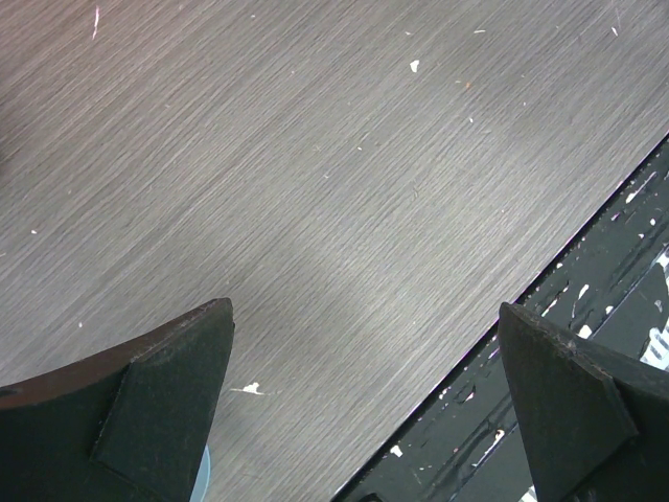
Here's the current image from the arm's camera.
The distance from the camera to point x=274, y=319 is 13.3 inches.
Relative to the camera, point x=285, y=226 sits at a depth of 13.6 inches.
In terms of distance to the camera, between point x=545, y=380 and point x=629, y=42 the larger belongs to point x=629, y=42.
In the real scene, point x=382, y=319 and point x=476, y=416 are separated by 4.2 inches, point to point.
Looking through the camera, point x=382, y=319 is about 13.5 inches away.
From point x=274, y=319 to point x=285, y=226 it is 2.7 inches.
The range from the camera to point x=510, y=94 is 14.3 inches.
